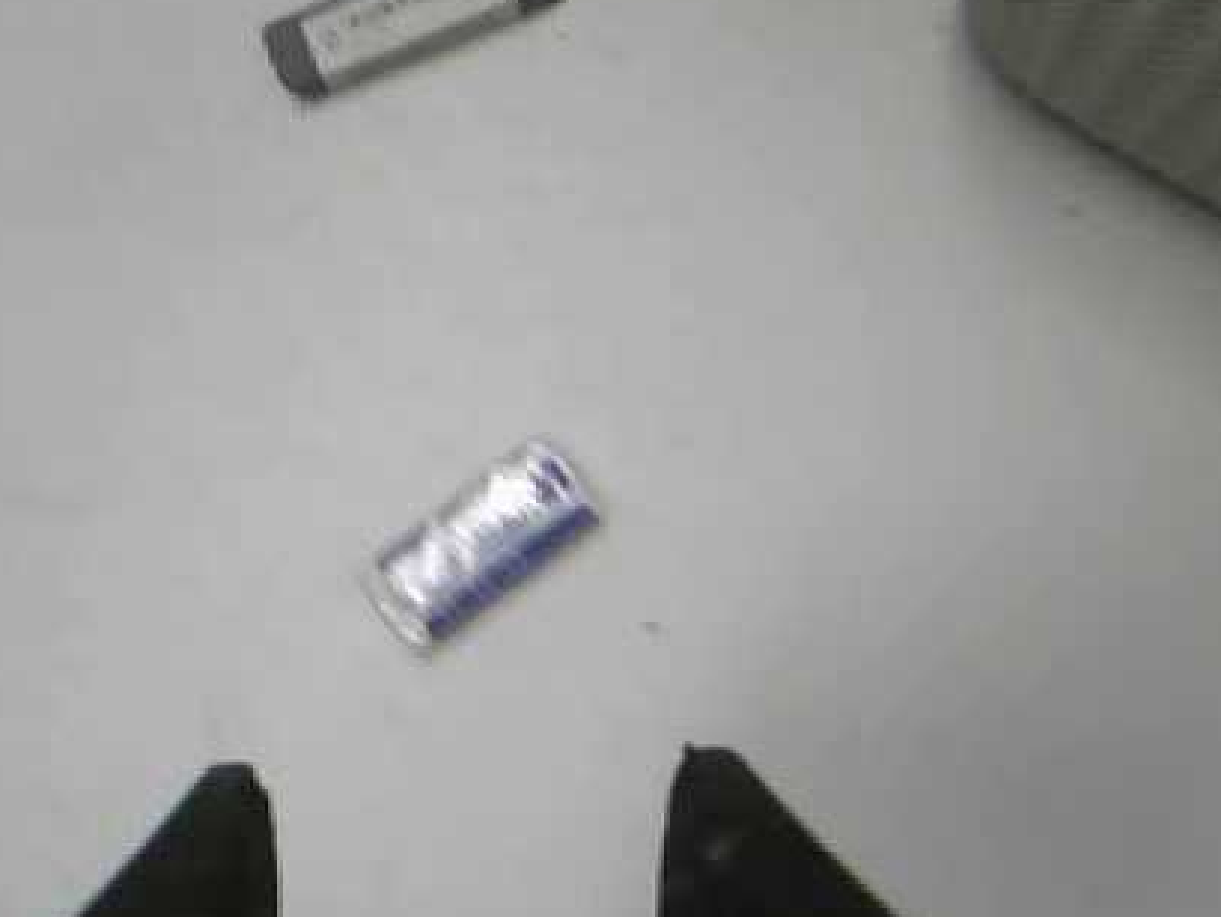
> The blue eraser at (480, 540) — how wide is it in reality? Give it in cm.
I'd say 2.2 cm.
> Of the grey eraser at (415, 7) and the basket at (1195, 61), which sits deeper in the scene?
The grey eraser, I'd say.
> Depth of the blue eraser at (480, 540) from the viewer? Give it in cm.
Roughly 30.7 cm from the viewpoint.
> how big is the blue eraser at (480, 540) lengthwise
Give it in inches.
It's about 2.0 in long.
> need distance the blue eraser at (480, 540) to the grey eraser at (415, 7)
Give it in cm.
They're about 11.3 cm apart.
